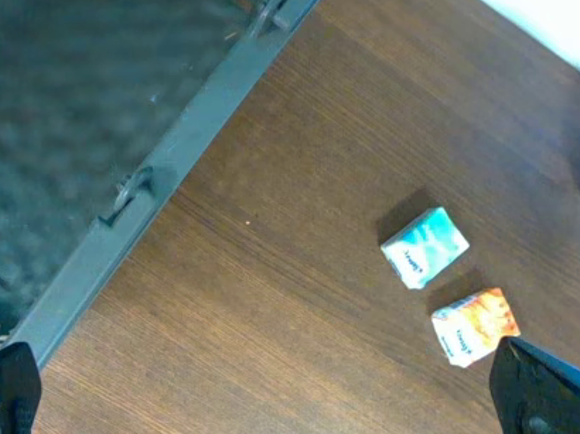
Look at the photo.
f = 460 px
[request] Left or right of the claw is the green packet? Reply in plain English.
[reply] Hmm, right.
